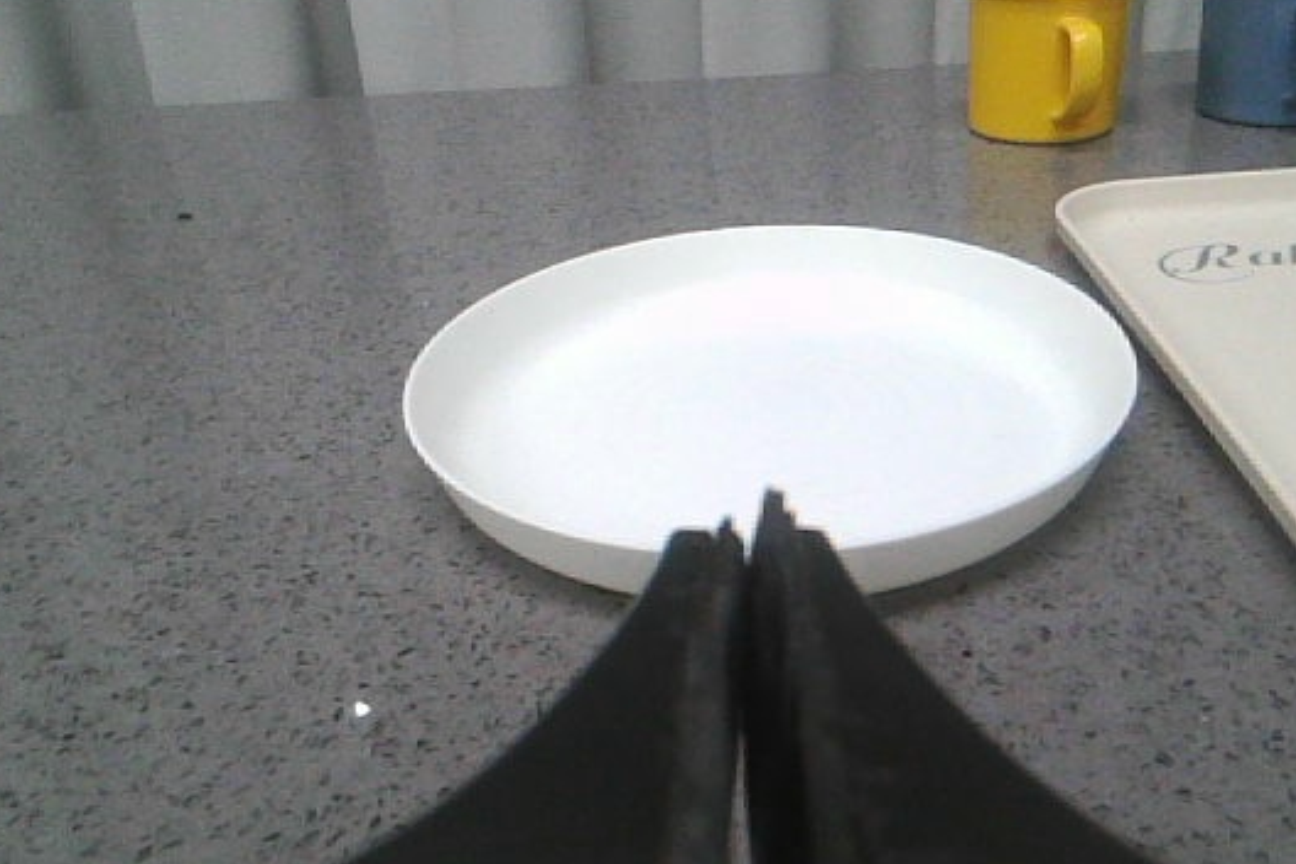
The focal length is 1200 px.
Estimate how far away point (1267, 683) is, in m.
0.22
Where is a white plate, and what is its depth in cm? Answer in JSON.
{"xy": [774, 398], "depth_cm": 33.7}
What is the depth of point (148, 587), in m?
0.27
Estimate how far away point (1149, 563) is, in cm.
25.8
